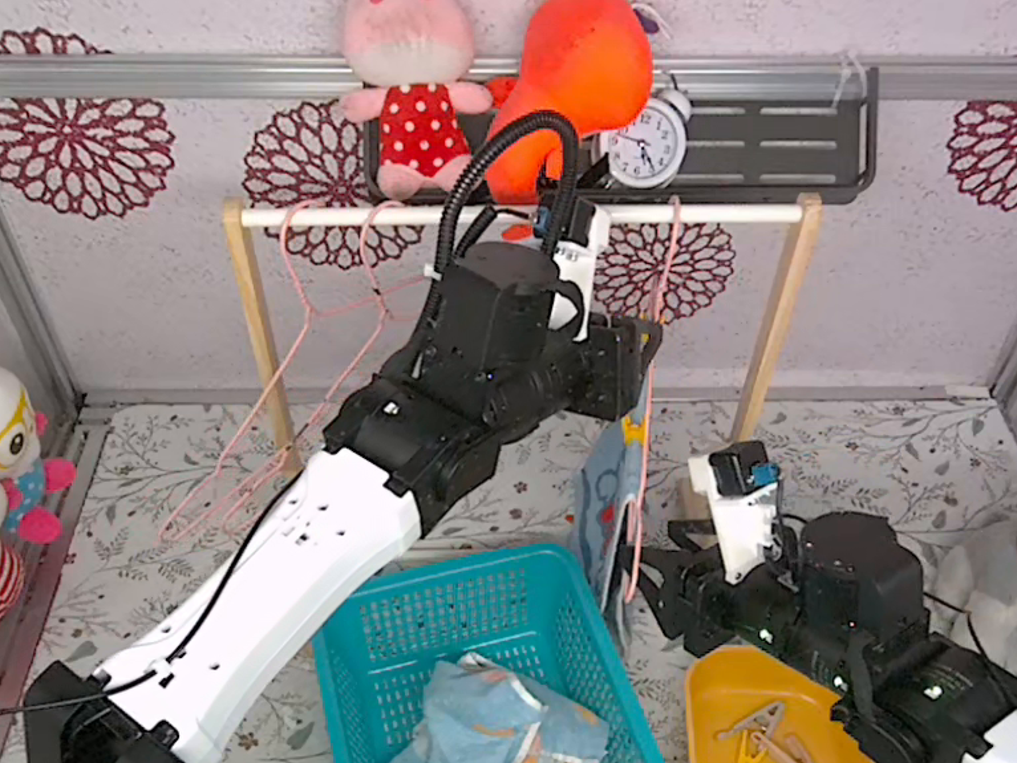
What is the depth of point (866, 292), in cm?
115.6
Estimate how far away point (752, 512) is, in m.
0.657
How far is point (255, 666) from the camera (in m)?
0.497
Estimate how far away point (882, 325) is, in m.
1.208
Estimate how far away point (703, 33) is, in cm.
93.6
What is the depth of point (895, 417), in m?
1.225
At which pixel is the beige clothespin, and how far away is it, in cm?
(789, 751), 92.0 cm
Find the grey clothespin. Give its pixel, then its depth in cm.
(764, 718), 94.8 cm
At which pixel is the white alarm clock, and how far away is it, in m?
(647, 154), 0.919 m
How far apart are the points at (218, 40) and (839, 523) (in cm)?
72.9
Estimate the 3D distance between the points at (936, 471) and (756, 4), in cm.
56.9
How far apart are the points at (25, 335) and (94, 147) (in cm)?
26.8
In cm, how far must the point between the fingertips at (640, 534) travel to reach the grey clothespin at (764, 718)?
29.9
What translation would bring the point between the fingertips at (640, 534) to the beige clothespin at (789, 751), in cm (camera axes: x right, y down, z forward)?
16.2, 21.0, 15.6
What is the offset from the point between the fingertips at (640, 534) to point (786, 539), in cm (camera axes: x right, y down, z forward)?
9.7, 0.1, -5.4
